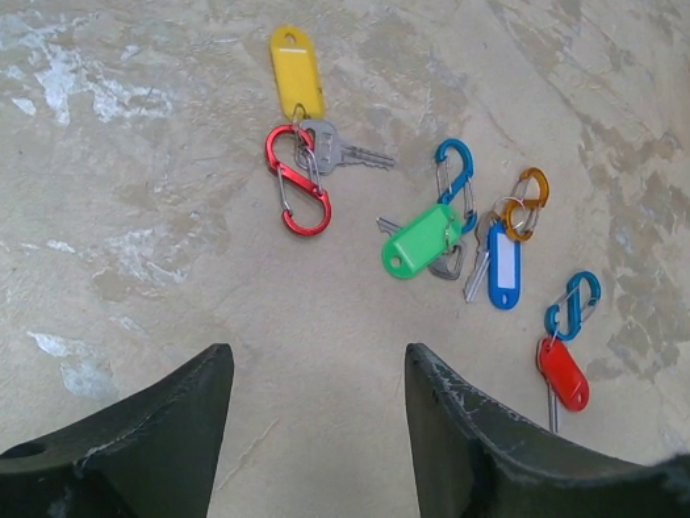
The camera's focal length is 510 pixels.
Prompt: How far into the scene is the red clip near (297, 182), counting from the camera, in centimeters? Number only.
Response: 22.8

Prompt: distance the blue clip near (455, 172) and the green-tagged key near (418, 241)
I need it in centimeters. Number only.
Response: 5.1

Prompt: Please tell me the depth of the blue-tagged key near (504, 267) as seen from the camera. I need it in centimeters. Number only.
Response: 27.8

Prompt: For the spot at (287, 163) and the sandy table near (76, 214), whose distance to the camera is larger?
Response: spot at (287, 163)

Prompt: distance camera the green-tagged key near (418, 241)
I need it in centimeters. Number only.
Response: 25.3

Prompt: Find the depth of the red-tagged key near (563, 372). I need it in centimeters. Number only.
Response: 28.3

